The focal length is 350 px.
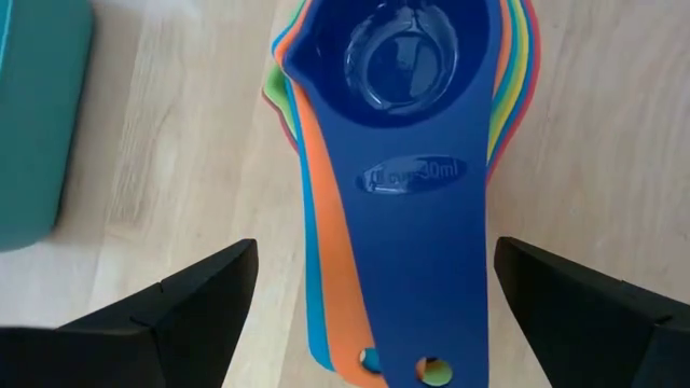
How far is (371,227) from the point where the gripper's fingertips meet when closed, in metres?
0.02

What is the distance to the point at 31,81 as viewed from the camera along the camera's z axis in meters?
0.20

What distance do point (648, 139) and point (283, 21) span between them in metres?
0.17

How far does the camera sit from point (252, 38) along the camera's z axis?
192 millimetres

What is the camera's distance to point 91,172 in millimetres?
227

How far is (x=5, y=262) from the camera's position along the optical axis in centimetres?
25.0

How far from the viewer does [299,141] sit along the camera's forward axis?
96 millimetres

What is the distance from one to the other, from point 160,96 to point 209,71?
38 millimetres

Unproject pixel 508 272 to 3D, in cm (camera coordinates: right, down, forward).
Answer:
(4.7, 2.2, 10.1)

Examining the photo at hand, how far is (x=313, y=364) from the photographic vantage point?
0.566 ft

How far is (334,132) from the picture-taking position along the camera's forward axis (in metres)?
0.09

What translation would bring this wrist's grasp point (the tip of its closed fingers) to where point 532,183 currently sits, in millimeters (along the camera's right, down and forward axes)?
(67, -25, 36)

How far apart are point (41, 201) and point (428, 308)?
0.801 ft

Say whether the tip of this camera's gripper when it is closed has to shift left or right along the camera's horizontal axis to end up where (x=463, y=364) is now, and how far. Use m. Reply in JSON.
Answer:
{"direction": "right", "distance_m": 0.020}

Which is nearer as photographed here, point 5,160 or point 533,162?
point 533,162

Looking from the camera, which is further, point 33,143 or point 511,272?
point 33,143

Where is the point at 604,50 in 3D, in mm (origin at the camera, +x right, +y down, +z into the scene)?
(103, -59, 139)

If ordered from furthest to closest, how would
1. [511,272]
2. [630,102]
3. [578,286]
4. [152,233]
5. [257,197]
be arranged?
[152,233] > [257,197] > [630,102] > [511,272] > [578,286]

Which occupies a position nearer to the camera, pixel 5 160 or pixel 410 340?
pixel 410 340

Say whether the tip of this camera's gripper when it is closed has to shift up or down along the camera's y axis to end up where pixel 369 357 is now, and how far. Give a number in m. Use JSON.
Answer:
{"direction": "down", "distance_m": 0.027}

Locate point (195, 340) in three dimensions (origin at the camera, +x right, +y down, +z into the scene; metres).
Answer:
(-0.031, 0.029, 0.072)

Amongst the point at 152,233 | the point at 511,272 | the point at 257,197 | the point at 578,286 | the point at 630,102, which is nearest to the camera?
the point at 578,286

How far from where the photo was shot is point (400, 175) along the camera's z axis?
8.7cm

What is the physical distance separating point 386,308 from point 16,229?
0.769ft

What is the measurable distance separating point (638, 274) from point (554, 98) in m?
0.08

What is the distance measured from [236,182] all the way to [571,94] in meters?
0.16

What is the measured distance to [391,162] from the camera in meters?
0.09
